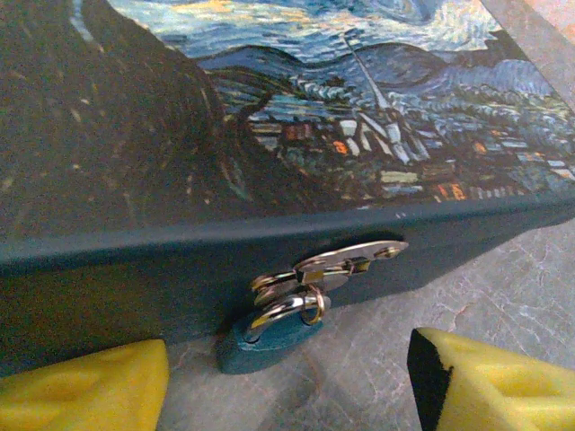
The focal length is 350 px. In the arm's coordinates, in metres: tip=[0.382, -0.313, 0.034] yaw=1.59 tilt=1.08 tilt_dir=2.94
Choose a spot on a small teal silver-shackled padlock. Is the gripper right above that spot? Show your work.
Small teal silver-shackled padlock: pixel (266, 339)
Going straight down, the gripper lands at: (287, 347)
Gap right in the picture ≈ -0.006 m
Gap up in the picture ≈ 0.001 m
Picture right, in the arm's axes = (cos(yaw), sin(yaw)) = (cos(1.59), sin(1.59)) = (-0.019, 1.000)
Picture up, in the arm's axes = (-sin(yaw), cos(yaw)) = (-1.000, -0.019)
Move = gap right × picture right + gap up × picture up = -0.006 × (-0.019, 1.000) + 0.001 × (-1.000, -0.019) = (-0.001, -0.006) m
Target = tip + move = (0.382, -0.313) + (-0.001, -0.006) = (0.381, -0.319) m
Length of the move = √((-0.001)² + (-0.006)²) = 0.006 m
Lined up (within 0.02 m)? 0.006 < 0.02, so yes
